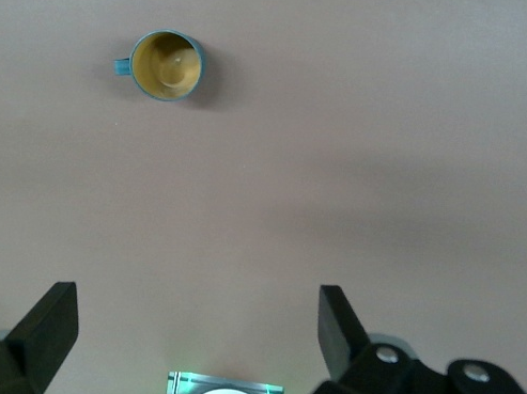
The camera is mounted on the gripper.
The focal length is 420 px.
Taken left-right from the claw, the mug at 164,64 is located 2.9 inches to the left.
Looking down the gripper's axis, the fingertips are behind the mug at 164,64 by 16.3 inches.
To line the gripper up with the mug at 164,64 in its own frame, it must move 4.7 inches up.
